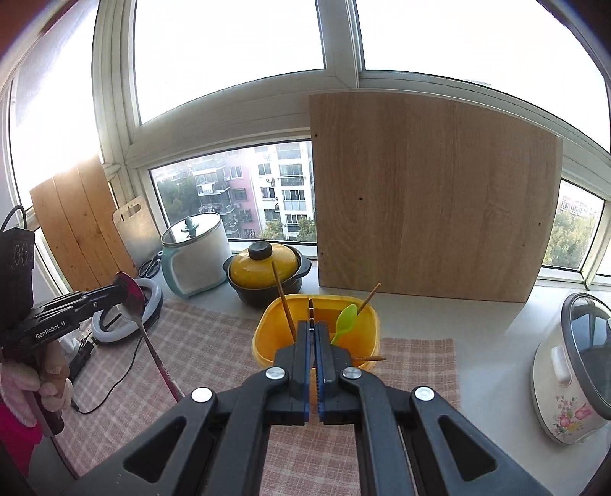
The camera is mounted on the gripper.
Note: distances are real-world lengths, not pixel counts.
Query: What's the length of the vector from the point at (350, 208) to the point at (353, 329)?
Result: around 233 mm
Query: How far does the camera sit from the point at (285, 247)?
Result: around 530 mm
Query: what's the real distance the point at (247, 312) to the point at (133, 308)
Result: around 319 mm
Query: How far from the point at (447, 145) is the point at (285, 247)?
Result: around 401 mm
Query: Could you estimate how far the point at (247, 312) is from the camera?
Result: around 497 mm
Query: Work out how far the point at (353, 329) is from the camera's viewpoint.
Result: around 312 mm
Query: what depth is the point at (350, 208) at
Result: around 438 mm
